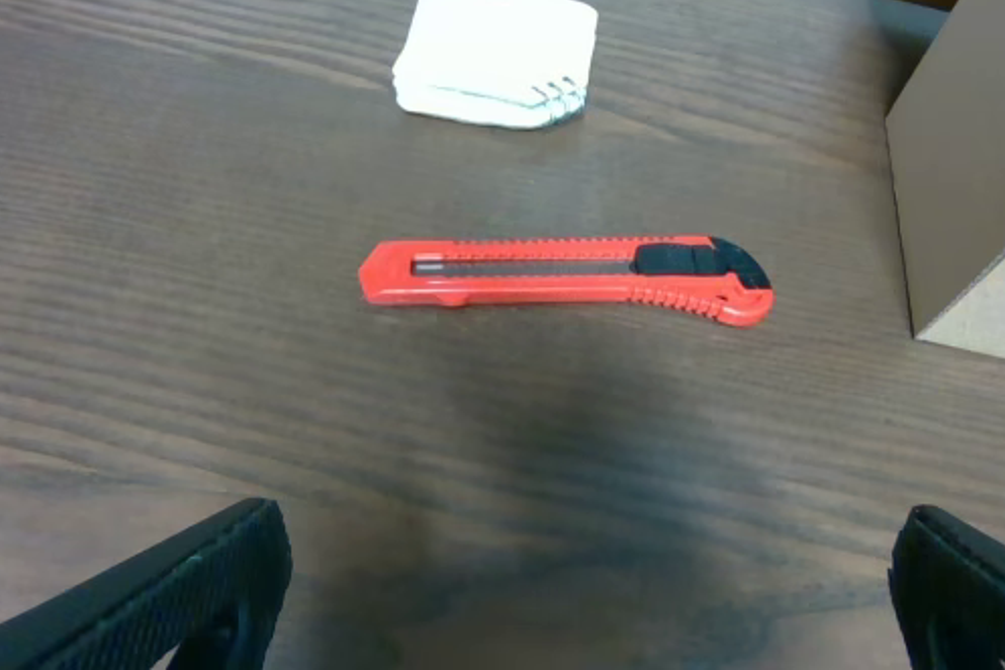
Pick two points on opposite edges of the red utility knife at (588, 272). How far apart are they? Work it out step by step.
True size: about 14.4 cm
Edge pixels: (367, 260), (769, 283)
Size in pixels = sqrt((769 - 367)^2 + (283 - 260)^2) = 403 px
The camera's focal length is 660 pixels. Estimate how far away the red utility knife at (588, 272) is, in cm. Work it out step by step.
Depth = focal length * true size / size in pixels = 660 * 14.4 / 403 = 23.6 cm
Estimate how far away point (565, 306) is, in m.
0.238
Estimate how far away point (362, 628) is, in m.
0.172
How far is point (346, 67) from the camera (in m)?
0.292
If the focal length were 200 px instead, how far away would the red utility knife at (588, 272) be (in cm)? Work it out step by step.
Depth = focal length * true size / size in pixels = 200 * 14.4 / 403 = 7.1 cm
